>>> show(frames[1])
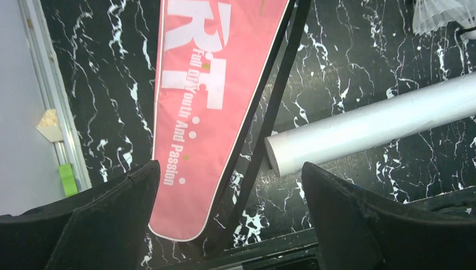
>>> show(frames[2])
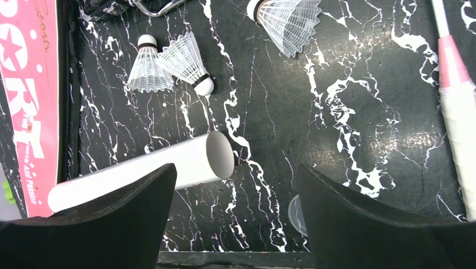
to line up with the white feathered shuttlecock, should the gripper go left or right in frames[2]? left
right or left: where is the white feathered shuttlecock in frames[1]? right
